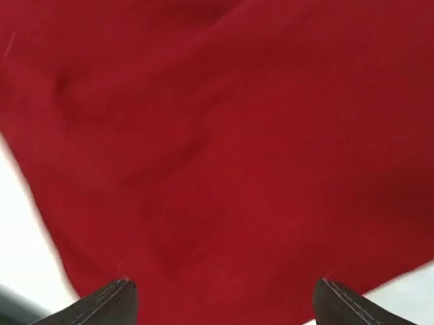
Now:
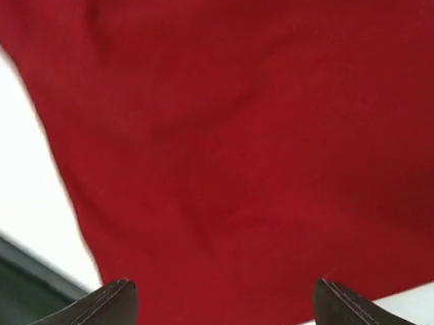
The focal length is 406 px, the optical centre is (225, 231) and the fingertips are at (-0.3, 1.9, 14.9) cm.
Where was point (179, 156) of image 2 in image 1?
[144, 200]
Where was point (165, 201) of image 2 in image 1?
[137, 241]
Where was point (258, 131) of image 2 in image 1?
[210, 172]
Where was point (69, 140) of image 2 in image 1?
[50, 195]
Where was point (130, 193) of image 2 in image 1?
[107, 237]
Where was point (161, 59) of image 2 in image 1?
[121, 119]
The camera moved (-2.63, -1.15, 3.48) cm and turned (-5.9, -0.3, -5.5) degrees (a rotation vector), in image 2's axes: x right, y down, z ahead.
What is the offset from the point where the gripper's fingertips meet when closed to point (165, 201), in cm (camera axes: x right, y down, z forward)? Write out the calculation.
Same point in image 1: (137, 241)
Lens distortion: small
With the camera's turn undone = (137, 241) rotated by (5.9, 0.3, 5.5) degrees = (140, 191)
Disparity in x = 140 − 165 = -25 px
Pixels from centre = 140 − 225 = -85 px
Depth = (focal length × move right − pixels from centre × move ahead) / disparity = (406 × (-2.63) − (-85) × 3.48) / (-25) = (-1067.78 − (-295.8)) / (-25) = -771.98 / (-25) = 30.9 cm
Right of the camera = (x − centre x) × depth / focal length = (165 − 225) × 30.9 / 406 = -4.6 cm
Down from the camera = (y − centre y) × depth / focal length = (201 − 231) × 30.9 / 406 = -2.3 cm
Offset = (right, down, depth) − fingertips = (-4.6, -2.3, 30.9) − (-0.3, 1.9, 14.9) = (-4.3, -4.2, 16.0) cm
Would the fingertips close on that exact spot? no
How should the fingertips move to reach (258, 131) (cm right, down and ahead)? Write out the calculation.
Same point in image 1: (210, 172)
Lens distortion: small
With the camera's turn undone = (210, 172) rotated by (5.9, 0.3, 5.5) degrees = (220, 127)
Disparity in x = 220 − 258 = -38 px
Pixels from centre = 220 − 225 = -5 px
Depth = (focal length × move right − pixels from centre × move ahead) / disparity = (406 × (-2.63) − (-5) × 3.48) / (-38) = (-1067.78 − (-17.4)) / (-38) = -1050.38 / (-38) = 27.6 cm
Right of the camera = (x − centre x) × depth / focal length = (258 − 225) × 27.6 / 406 = 2.2 cm
Down from the camera = (y − centre y) × depth / focal length = (131 − 231) × 27.6 / 406 = -6.8 cm
Offset = (right, down, depth) − fingertips = (2.2, -6.8, 27.6) − (-0.3, 1.9, 14.9) = (2.5, -8.7, 12.7) cm
Would the fingertips close on that exact spot? no
